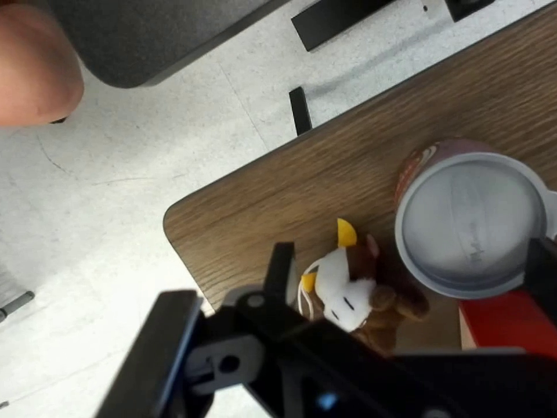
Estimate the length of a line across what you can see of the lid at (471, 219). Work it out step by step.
Physical size ≈ 6.2 cm
Opposite edges: (436, 291), (504, 155)
Size in the image = sqrt((504 - 436)^2 + (291 - 155)^2) = 152 px
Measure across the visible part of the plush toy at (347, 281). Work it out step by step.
Physical size ≈ 6.3 cm
Opposite edges: (315, 261), (405, 318)
Size in the image = sqrt((405 - 315)^2 + (318 - 261)^2) = 107 px
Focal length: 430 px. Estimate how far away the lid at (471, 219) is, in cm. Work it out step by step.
Depth = focal length * physical size / size in the image = 430 * 6.2 / 152 = 17.5 cm
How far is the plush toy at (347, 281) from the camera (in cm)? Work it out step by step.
Depth = focal length * physical size / size in the image = 430 * 6.3 / 107 = 25.3 cm
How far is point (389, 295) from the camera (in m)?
0.24
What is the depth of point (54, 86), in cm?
56.7
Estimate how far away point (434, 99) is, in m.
0.23
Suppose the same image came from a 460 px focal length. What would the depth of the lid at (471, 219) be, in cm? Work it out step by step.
Depth = focal length * physical size / size in the image = 460 * 6.2 / 152 = 18.8 cm
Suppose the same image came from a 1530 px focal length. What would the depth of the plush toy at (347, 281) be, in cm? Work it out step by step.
Depth = focal length * physical size / size in the image = 1530 * 6.3 / 107 = 90.1 cm
